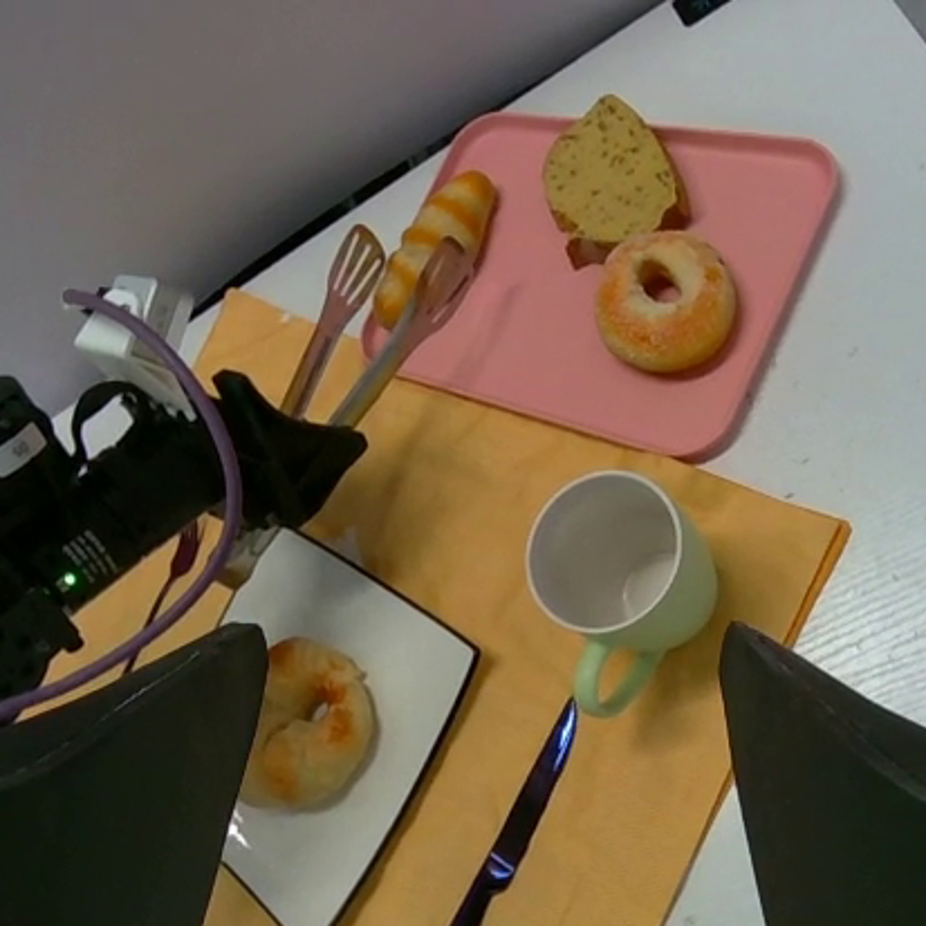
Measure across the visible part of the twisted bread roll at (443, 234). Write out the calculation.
True size ~ 12.1 cm
Opposite edges: (375, 303), (492, 186)
Size in the image = sqrt((492 - 375)**2 + (303 - 186)**2) = 165 px
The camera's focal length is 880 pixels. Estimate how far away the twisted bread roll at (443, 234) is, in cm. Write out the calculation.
Distance from the camera = focal length * true size / size in the image = 880 * 12.1 / 165 = 64.5 cm
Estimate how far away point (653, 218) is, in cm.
55.8
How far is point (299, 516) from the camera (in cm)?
52.4
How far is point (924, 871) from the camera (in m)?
0.077
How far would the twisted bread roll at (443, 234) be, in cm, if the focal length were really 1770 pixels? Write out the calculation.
Distance from the camera = focal length * true size / size in the image = 1770 * 12.1 / 165 = 129.8 cm
